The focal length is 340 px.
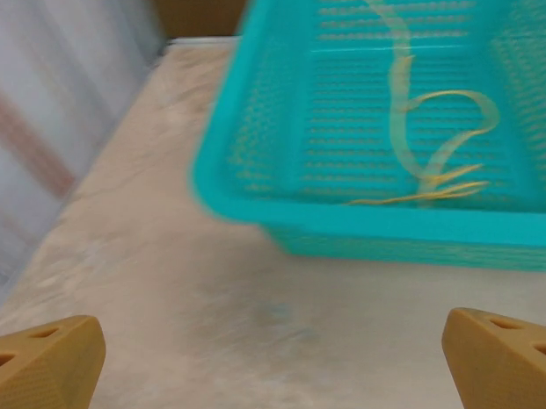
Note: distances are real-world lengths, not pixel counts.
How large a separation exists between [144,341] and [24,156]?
0.811ft

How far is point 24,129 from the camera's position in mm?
343

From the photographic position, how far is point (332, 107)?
355mm

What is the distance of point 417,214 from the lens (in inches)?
5.84

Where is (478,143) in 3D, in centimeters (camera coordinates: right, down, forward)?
(18.2, -5.4, 30.2)

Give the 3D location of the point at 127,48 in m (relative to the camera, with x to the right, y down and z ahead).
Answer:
(-0.209, -0.225, 0.485)

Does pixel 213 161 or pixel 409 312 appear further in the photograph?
pixel 409 312

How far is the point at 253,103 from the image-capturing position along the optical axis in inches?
9.49

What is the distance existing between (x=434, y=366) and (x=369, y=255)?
0.252 feet

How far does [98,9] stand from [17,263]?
1.058 ft

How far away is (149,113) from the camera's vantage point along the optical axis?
39.2 cm

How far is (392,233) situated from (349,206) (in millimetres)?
22

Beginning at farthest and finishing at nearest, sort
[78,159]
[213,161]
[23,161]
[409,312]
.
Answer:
[78,159] > [23,161] > [409,312] > [213,161]

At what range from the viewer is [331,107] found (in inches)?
13.97

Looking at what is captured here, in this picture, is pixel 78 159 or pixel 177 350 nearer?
pixel 177 350

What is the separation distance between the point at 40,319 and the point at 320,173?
25.0 centimetres

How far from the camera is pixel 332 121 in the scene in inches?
13.44

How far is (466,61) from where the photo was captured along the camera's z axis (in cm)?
37.2

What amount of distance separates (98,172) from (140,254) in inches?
4.66

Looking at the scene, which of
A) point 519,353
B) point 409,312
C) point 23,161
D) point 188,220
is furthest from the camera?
point 23,161

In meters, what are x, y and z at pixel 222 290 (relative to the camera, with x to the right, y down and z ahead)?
(-0.038, 0.064, 0.252)

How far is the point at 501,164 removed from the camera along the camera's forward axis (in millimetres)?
287

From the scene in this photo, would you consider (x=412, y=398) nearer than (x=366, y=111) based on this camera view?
Yes
